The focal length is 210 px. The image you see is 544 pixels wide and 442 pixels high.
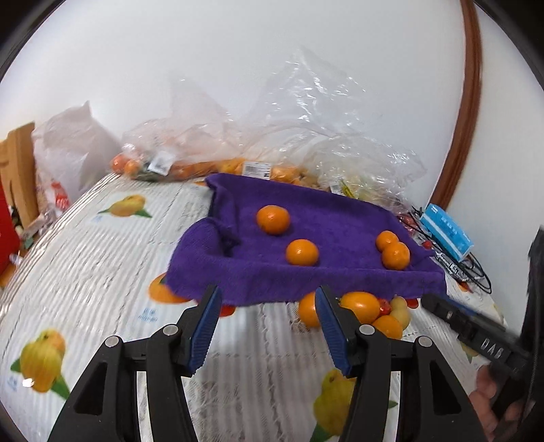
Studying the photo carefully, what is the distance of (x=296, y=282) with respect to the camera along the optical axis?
0.591 feet

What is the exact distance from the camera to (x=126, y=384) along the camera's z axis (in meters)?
0.046

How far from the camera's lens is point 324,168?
0.370 m

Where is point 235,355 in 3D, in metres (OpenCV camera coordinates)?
(-0.025, 0.089, 0.137)

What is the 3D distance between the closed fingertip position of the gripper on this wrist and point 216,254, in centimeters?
7.1

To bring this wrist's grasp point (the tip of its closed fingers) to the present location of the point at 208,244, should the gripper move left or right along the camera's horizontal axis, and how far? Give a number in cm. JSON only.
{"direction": "left", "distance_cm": 5.2}

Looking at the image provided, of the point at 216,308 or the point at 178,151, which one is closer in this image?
the point at 216,308

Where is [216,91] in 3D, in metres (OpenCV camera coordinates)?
(-0.120, -0.335, 0.388)

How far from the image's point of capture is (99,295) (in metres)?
0.137

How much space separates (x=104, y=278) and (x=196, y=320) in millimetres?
145

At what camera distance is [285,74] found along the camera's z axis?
9.65 inches

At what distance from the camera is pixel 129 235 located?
208mm

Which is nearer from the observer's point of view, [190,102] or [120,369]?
[120,369]

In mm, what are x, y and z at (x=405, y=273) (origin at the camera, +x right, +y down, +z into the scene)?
(163, 44, 209)

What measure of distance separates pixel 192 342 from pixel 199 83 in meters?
0.515

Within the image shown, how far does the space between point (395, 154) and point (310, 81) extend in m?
0.165

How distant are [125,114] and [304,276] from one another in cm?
56.1

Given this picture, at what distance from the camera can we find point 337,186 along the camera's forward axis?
0.387 meters

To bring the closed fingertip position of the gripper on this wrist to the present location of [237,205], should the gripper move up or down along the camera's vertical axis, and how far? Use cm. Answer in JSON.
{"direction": "up", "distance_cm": 8.2}

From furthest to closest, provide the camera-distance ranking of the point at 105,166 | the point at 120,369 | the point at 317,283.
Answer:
the point at 105,166
the point at 317,283
the point at 120,369

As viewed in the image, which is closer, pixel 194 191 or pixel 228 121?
pixel 228 121

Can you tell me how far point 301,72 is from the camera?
0.223m

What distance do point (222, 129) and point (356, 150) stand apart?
9.16 inches

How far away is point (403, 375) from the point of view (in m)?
0.057

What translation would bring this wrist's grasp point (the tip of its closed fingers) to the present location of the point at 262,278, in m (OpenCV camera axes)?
(-0.005, 0.001, 0.042)

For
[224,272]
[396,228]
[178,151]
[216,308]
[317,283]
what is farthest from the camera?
[396,228]

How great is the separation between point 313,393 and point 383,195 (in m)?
0.373
